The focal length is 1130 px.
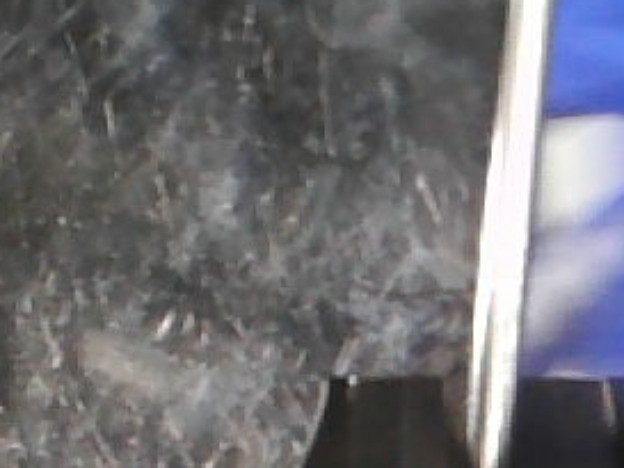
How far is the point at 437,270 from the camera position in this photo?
0.168 meters

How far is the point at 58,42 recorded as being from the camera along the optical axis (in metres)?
0.192

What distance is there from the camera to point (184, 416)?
184mm

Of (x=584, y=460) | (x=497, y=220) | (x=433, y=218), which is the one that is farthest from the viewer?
(x=433, y=218)

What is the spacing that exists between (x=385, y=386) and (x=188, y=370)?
0.074m

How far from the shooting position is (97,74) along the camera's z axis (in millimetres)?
189

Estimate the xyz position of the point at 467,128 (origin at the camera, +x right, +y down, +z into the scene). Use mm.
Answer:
(23, -16, 167)

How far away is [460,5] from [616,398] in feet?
0.245

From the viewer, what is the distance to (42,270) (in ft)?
0.613

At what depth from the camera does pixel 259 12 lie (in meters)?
0.181

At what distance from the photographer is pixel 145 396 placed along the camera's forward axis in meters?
0.185

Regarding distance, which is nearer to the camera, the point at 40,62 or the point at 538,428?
the point at 538,428

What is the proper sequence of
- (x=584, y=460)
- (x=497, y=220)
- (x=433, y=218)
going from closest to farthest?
(x=584, y=460)
(x=497, y=220)
(x=433, y=218)

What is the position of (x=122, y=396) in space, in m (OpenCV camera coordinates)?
(-0.029, 0.025, 0.187)

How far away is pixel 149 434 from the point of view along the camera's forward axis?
187mm

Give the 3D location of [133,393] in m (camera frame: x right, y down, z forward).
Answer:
(-0.027, 0.025, 0.186)

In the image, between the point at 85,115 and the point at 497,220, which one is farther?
the point at 85,115

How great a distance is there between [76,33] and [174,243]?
0.039 metres

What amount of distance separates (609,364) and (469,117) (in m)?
0.279

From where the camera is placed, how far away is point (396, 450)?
0.103m

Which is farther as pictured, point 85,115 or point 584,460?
point 85,115

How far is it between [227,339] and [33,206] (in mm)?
39

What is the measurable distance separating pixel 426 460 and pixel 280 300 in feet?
0.254
